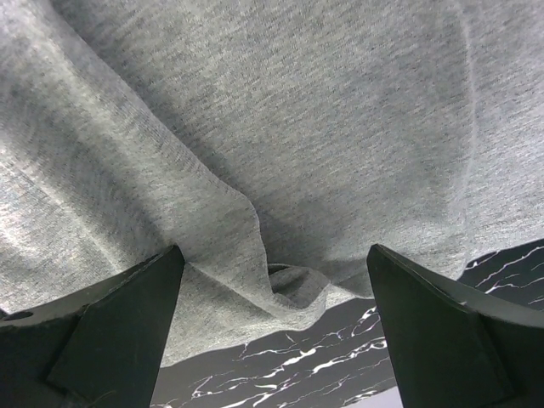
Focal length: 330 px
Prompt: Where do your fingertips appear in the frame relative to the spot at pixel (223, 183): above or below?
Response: Below.

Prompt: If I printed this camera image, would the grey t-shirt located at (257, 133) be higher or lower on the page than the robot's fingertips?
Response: Higher.

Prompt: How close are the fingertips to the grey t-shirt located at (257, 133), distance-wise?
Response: Roughly 2.1 in.

